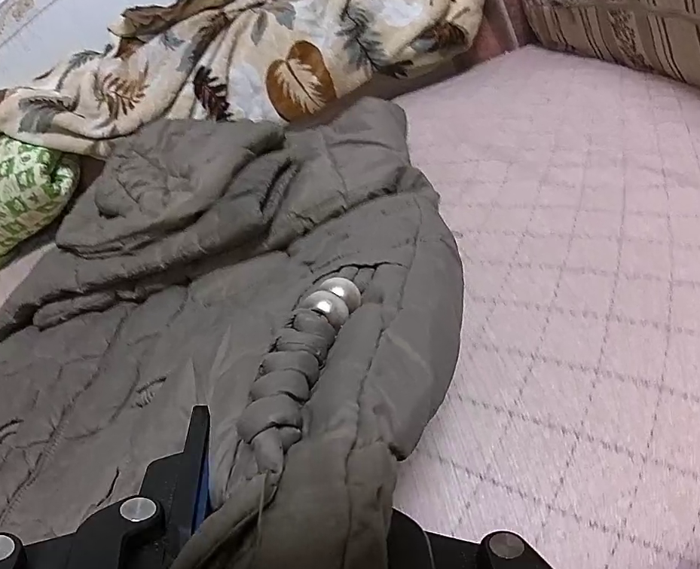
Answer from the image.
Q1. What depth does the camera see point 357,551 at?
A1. It's roughly 6.9 cm from the lens.

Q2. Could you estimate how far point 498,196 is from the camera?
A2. It's 34.9 cm away.

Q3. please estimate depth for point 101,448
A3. I'd say 22.2 cm.

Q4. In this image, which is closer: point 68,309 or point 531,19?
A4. Point 68,309 is closer to the camera.

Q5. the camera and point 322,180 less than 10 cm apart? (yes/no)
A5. no

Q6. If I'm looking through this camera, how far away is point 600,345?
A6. About 20.7 cm from the camera.

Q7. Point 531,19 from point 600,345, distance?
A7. It's about 66.1 cm.

